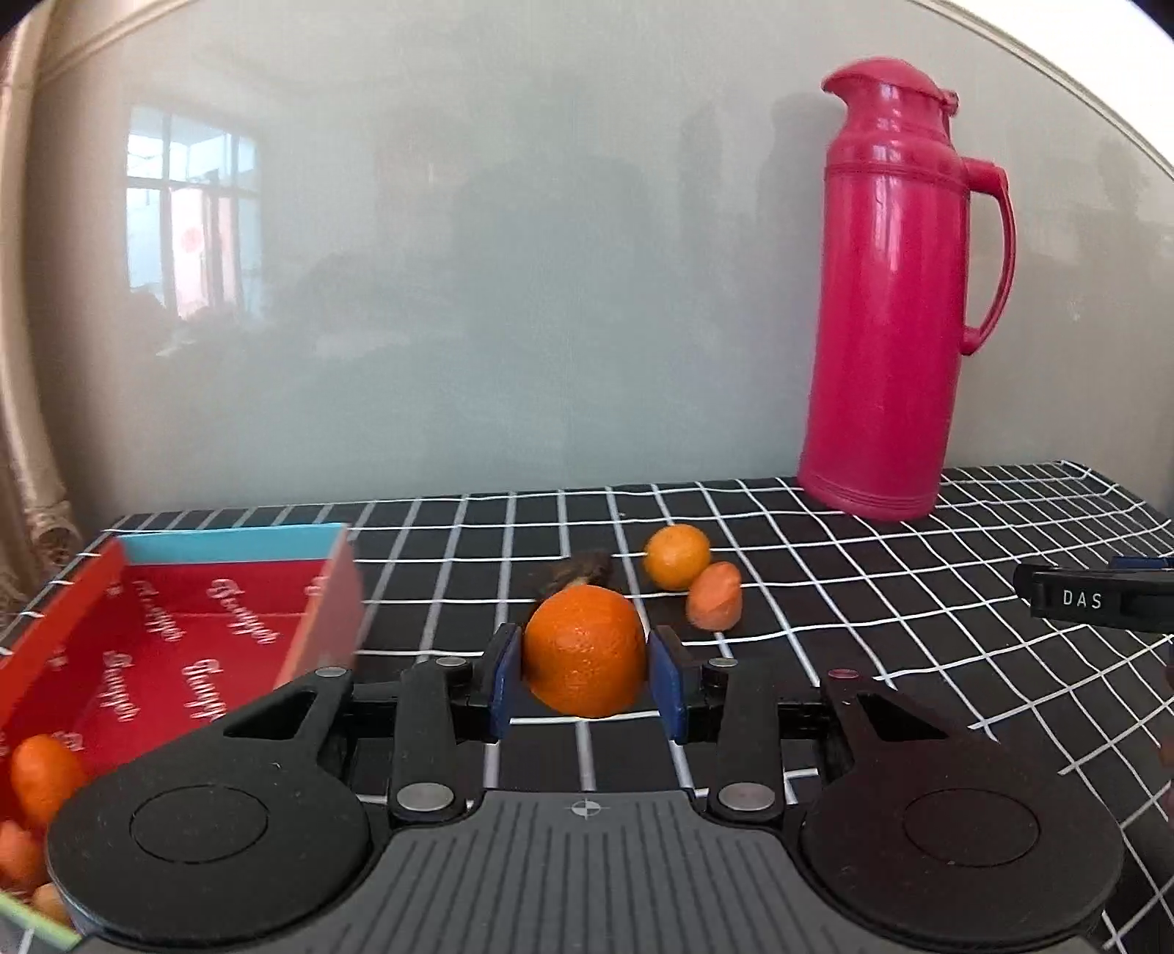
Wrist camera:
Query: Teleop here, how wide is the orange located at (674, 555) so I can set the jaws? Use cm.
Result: 3.4 cm wide.
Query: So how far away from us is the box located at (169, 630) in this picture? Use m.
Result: Close to 0.257 m.
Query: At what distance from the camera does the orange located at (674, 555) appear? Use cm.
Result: Roughly 30.3 cm from the viewpoint.
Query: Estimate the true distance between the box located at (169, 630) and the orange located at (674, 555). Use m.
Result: 0.311 m
